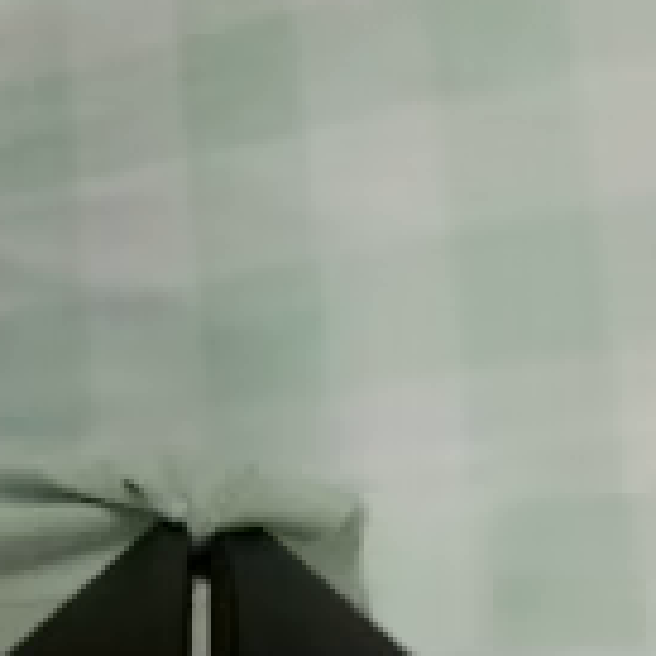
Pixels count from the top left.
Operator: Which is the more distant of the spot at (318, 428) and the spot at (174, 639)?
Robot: The spot at (318, 428).
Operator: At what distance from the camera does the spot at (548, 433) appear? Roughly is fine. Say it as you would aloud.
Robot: Thirty-two centimetres.
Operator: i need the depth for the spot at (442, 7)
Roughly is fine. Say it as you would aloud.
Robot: Thirty-four centimetres.
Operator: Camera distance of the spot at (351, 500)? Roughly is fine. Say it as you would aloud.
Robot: Thirty-three centimetres.
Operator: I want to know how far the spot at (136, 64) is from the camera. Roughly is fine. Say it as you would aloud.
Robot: Thirty-six centimetres.
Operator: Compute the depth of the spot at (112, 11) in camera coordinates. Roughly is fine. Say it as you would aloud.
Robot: Thirty-seven centimetres.
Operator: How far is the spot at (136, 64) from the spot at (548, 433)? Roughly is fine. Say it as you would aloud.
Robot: Eighteen centimetres.
